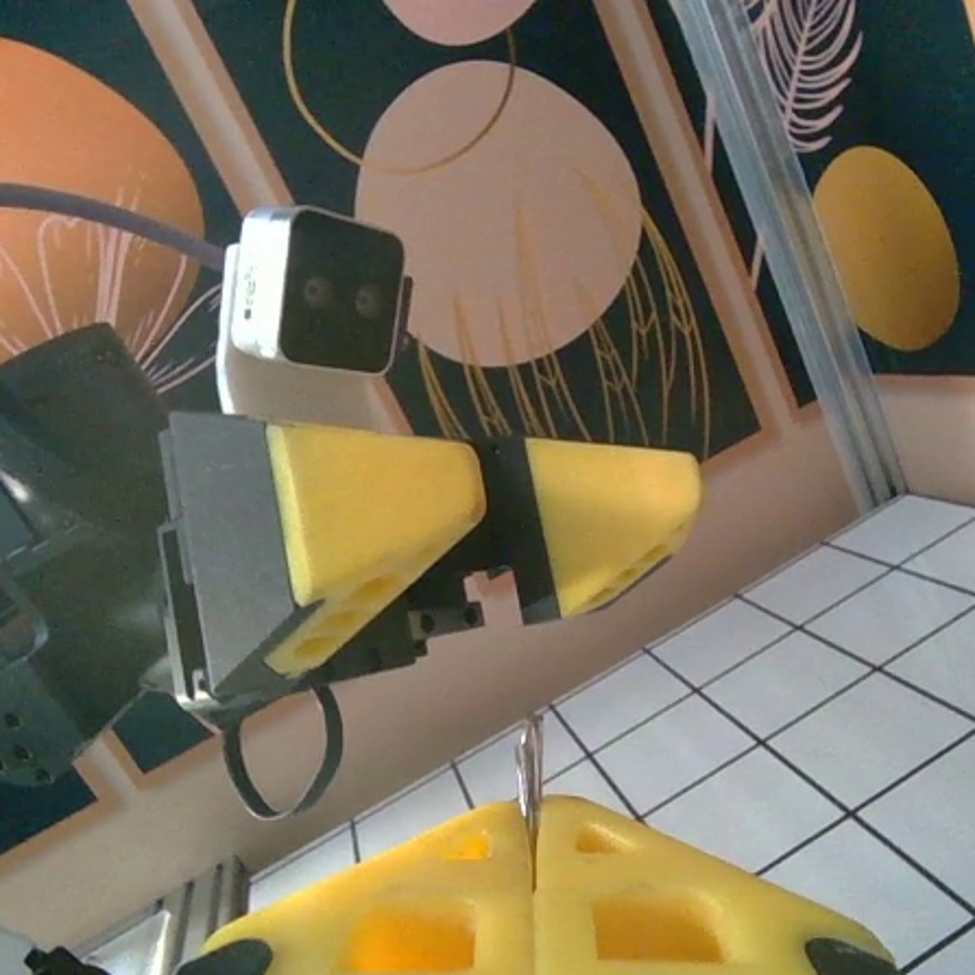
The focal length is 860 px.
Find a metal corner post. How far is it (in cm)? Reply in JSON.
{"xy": [718, 31], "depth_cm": 73.8}
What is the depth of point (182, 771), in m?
0.758
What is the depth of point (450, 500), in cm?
16.1
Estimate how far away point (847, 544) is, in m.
0.795
